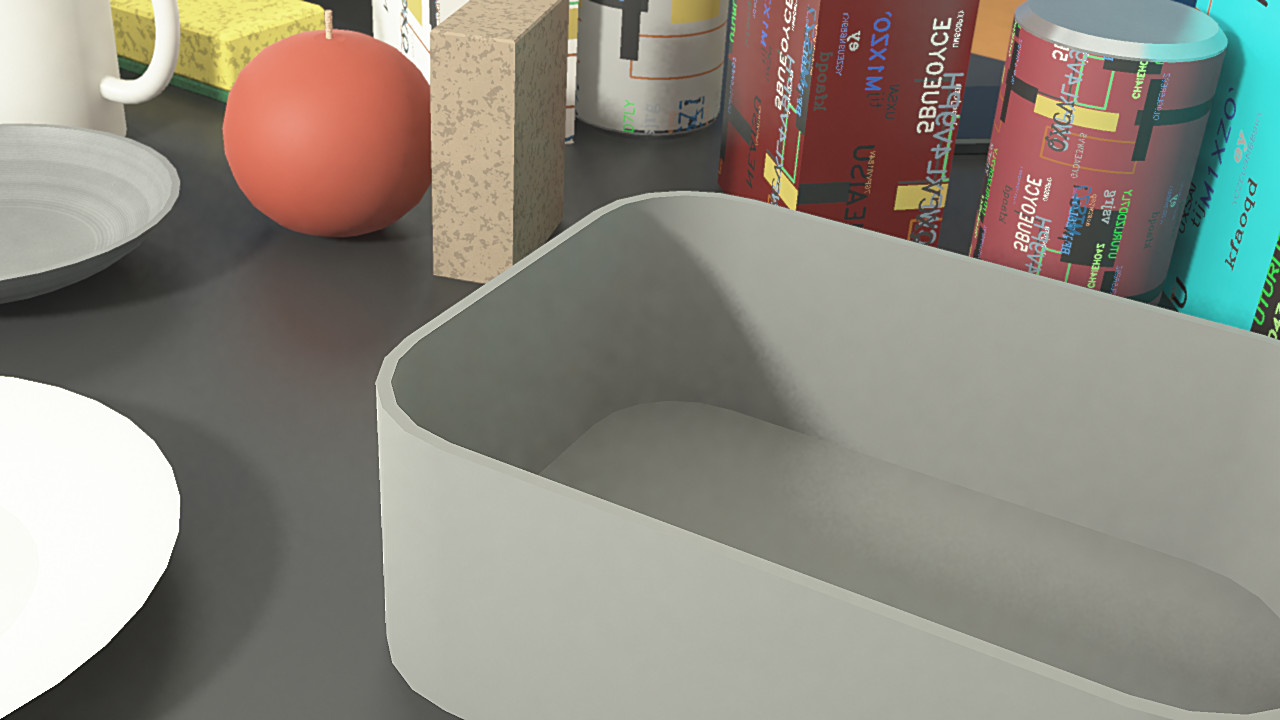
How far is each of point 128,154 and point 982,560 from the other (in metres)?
0.37

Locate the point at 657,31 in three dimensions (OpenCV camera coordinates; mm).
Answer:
(8, -148, 657)

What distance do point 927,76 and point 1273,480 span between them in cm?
20.8

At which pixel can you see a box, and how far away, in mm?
(497, 133), 519 mm

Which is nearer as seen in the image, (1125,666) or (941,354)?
(1125,666)

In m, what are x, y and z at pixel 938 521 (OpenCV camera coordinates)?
(0.088, 0.048, 0.431)

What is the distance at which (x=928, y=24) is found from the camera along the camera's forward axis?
1.726 ft

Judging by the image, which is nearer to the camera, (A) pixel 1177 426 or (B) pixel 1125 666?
(B) pixel 1125 666

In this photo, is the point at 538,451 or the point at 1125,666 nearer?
the point at 1125,666

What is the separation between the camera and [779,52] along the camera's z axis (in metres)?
0.56

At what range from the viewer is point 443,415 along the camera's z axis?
0.38 meters

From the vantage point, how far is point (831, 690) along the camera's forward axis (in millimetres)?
292

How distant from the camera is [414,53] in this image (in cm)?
67.6

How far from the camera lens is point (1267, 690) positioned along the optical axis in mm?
375

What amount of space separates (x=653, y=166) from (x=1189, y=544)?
31.8 centimetres

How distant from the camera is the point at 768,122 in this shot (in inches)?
22.60

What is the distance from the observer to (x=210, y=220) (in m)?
0.59

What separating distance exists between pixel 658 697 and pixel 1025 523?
0.16 m
